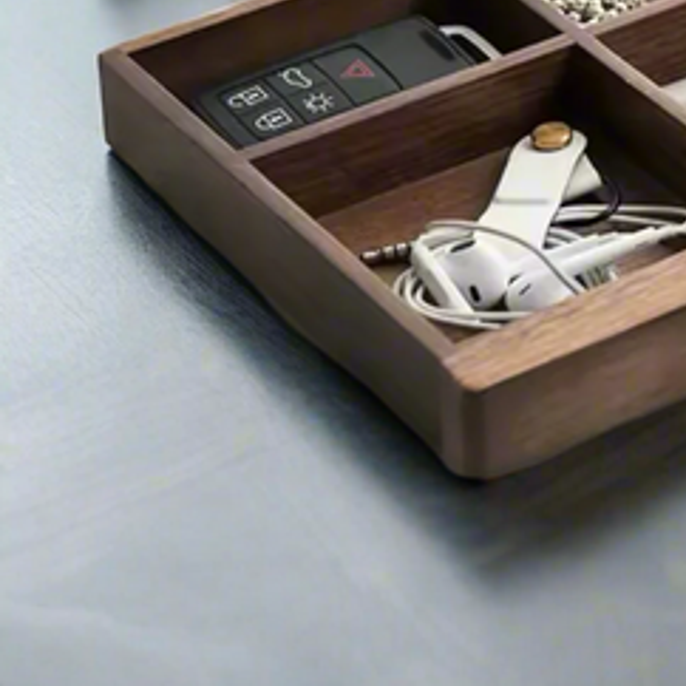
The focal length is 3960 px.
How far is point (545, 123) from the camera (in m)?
0.981
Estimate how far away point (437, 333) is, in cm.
88.5
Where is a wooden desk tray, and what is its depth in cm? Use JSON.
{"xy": [653, 137], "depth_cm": 95.8}
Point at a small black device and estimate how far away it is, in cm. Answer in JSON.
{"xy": [341, 77], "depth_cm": 98.3}
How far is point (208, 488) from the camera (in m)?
0.891
